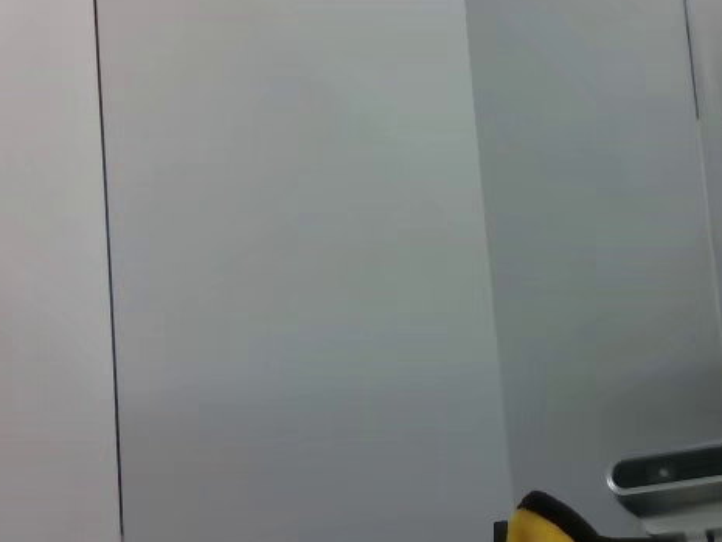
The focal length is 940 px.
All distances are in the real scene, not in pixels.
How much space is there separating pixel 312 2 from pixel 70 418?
0.496m

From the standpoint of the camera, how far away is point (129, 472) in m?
0.952

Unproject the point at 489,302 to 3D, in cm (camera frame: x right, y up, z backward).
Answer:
(13.0, -3.1, -95.2)

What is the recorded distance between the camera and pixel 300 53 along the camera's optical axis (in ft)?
3.329

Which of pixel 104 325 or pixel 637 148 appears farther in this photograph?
pixel 637 148

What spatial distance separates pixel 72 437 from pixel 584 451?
0.619 m

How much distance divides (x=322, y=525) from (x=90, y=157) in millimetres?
445

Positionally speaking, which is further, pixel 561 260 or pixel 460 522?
pixel 561 260

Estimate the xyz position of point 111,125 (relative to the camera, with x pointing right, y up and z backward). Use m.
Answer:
(-0.266, 0.156, -1.027)

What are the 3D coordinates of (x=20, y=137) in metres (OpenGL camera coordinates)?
(-0.310, 0.122, -0.883)

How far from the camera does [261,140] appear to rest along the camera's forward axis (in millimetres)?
1004

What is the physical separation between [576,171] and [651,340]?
9.40 inches

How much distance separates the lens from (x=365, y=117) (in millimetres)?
996

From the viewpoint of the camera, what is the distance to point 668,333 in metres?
1.179

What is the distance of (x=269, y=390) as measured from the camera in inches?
37.60

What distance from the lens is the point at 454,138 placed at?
3.229 feet

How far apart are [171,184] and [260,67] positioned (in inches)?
6.13

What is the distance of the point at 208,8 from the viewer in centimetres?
103.6

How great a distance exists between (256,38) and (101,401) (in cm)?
41.3

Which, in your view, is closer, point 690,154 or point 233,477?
point 233,477

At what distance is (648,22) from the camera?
1.303 metres
